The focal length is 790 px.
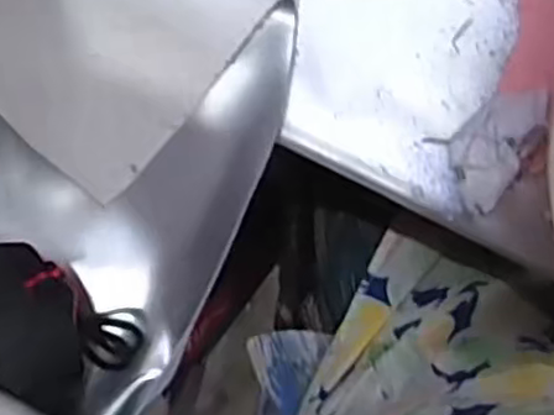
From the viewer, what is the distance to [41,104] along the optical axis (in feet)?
1.769

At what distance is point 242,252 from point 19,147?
199mm

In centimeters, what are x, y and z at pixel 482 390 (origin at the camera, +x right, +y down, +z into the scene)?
(11.7, 10.2, 44.4)

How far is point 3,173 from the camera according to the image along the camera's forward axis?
1.810 ft

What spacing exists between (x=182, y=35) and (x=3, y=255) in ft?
0.569

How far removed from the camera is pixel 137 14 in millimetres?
513

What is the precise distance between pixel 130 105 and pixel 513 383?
29.7 centimetres

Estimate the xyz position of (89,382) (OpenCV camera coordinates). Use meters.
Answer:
(-0.116, 0.109, 0.541)

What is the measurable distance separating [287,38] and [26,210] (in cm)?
20.6

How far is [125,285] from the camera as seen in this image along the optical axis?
1.784ft

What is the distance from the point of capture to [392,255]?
57.2 centimetres

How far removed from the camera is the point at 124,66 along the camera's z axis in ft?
1.723

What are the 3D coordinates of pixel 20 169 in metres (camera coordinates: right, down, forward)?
(-0.166, -0.027, 0.550)

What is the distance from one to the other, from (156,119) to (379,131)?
0.146 meters

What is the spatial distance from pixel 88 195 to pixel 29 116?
65 millimetres

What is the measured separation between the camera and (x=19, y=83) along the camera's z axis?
539 mm

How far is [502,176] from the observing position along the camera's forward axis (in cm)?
47.6

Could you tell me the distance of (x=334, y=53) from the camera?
1.693 ft
